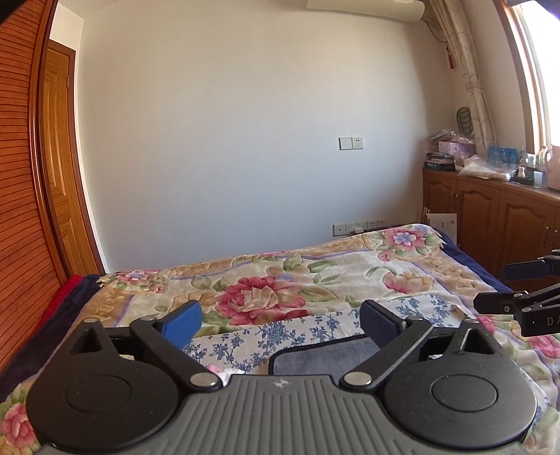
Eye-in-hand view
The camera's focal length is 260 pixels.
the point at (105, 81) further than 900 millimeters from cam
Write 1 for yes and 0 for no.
1
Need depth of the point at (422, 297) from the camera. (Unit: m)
It's roughly 0.62 meters from the lens.
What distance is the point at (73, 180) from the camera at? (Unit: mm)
About 1359 millimeters from the camera.
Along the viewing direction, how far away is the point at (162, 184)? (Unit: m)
The point at (162, 184) sits about 1.60 meters away.
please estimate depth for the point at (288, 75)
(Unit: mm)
Maybe 1464 millimeters.
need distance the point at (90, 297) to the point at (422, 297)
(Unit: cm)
Just about 104 centimeters.
